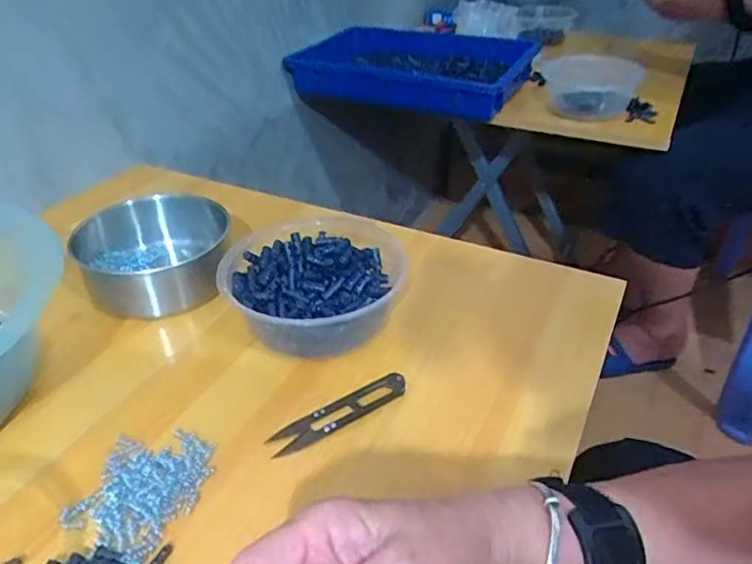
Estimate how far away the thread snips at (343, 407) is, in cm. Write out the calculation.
Opposite edges: (265, 444), (403, 375)
Actual size ≈ 10.1 cm
Size in the image = √((403 − 265)² + (444 − 375)²) = 154 px
Focal length ≈ 590 px
Distance from the camera = focal length × actual size / size in the image = 590 × 10.1 / 154 = 38.7 cm
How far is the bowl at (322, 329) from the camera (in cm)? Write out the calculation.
Opposite edges: (216, 278), (406, 278)
Actual size ≈ 15.0 cm
Size in the image = 406 − 216 = 190 px
Distance from the camera = focal length × actual size / size in the image = 590 × 15.0 / 190 = 46.6 cm
